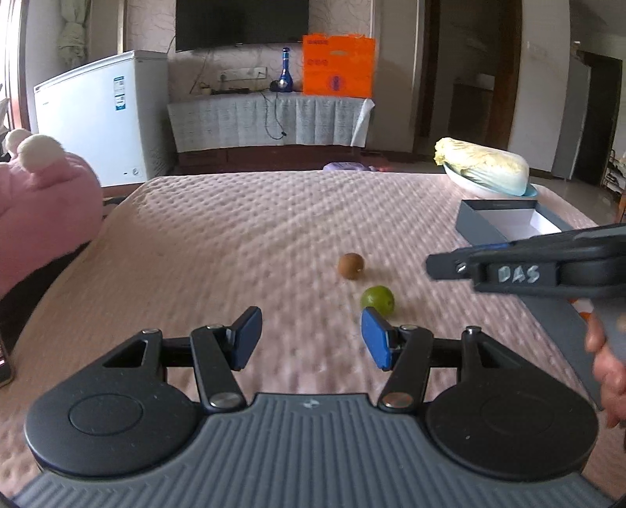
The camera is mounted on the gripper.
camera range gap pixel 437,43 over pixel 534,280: 244.5cm
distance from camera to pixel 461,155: 48.0cm
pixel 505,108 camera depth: 200.3cm
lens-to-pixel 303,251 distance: 30.5cm
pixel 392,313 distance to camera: 23.2cm
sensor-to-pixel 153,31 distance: 144.4cm
